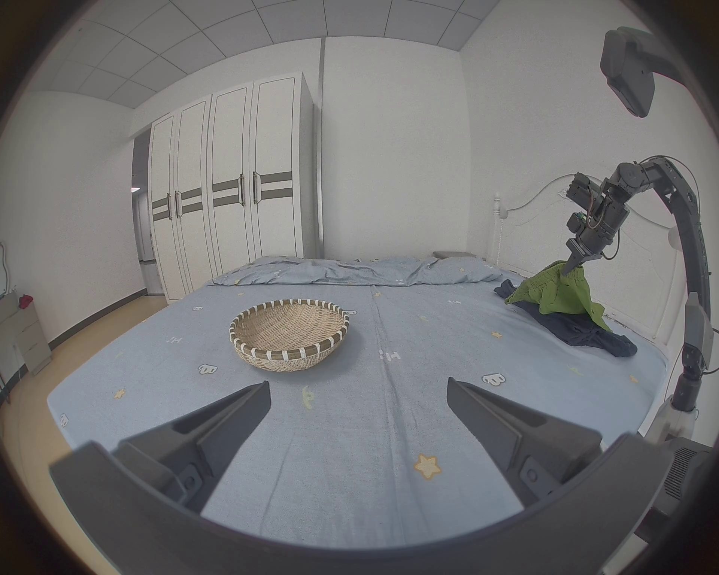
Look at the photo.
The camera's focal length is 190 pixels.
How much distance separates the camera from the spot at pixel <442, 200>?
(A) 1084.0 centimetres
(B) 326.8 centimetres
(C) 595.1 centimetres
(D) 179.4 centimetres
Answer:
(D)
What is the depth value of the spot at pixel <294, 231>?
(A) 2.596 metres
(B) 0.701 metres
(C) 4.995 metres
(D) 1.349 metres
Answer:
(D)
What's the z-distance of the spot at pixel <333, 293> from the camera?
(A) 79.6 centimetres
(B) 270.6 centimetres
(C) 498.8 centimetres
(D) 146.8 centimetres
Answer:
(A)
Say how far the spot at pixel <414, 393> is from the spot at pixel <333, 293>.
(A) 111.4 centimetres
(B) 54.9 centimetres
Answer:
(B)
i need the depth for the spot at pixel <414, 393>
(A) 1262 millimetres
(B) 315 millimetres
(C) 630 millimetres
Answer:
(B)
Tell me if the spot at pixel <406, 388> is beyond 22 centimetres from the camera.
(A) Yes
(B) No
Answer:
(A)
